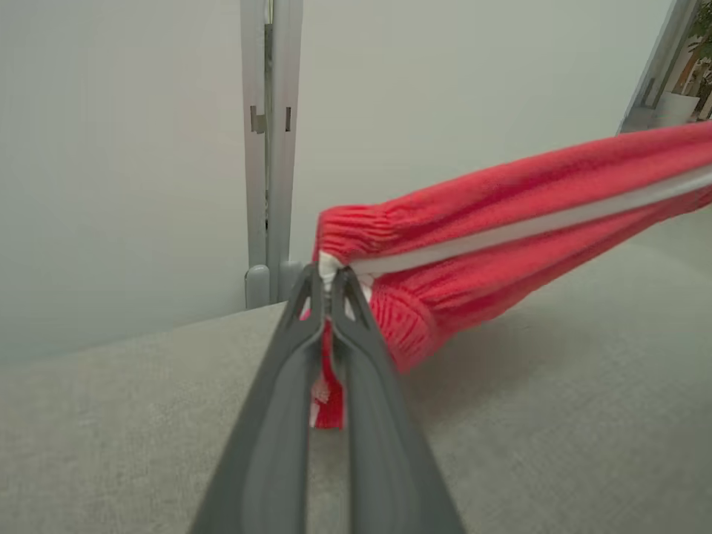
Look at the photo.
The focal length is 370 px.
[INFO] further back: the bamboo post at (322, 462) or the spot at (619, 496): bamboo post not found
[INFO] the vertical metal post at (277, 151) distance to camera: 20 inches
